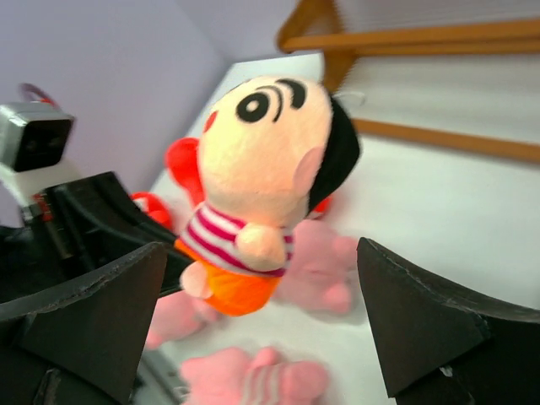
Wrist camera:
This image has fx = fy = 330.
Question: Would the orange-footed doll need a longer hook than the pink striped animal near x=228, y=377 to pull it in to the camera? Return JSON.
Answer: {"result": "no"}

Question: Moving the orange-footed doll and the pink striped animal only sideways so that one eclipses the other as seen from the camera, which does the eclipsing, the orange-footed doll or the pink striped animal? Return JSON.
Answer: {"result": "the orange-footed doll"}

